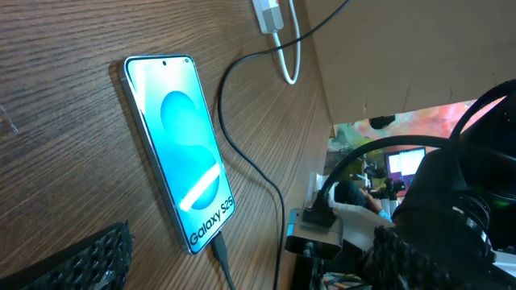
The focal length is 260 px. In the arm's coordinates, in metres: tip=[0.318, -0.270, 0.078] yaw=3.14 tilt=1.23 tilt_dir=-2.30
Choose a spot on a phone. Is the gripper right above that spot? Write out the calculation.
Phone: at (160, 77)
Where the gripper would land: (98, 234)
Gap right in the image ≈ 0.017 m
Gap up in the image ≈ 0.104 m
Image right, in the arm's axes = (cos(yaw), sin(yaw)) = (cos(3.14), sin(3.14)) = (-1.000, 0.002)
Image up, in the arm's axes = (-sin(yaw), cos(yaw)) = (-0.002, -1.000)
Move = gap right × image right + gap up × image up = 0.017 × (-1.000, 0.002) + 0.104 × (-0.002, -1.000) = (-0.017, -0.104) m
Goal = tip + move = (0.318, -0.270) + (-0.017, -0.104) = (0.301, -0.374) m
Distance to move = √((-0.017)² + (-0.104)²) = 0.105 m
Lined up (within 0.02 m)? 0.105 ≥ 0.02, so no
